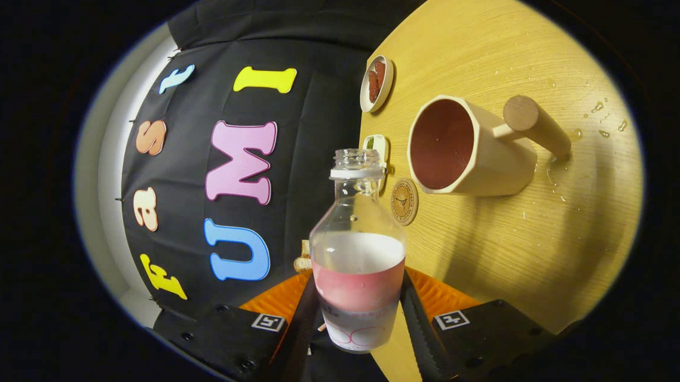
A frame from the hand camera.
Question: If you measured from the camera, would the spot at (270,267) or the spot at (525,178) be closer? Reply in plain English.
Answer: Depth-wise, of the spot at (270,267) and the spot at (525,178), the nearer is the spot at (525,178).

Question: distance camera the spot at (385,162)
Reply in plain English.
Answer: The depth at the spot at (385,162) is 46.3 centimeters.

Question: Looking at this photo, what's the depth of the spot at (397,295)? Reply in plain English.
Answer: By my estimate, the spot at (397,295) is 11.0 centimeters from the camera.

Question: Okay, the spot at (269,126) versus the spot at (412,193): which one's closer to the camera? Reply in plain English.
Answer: From the camera's viewpoint, the closer of the spot at (269,126) and the spot at (412,193) is the spot at (412,193).

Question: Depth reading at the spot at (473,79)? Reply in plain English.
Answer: The depth of the spot at (473,79) is 20.3 centimeters.

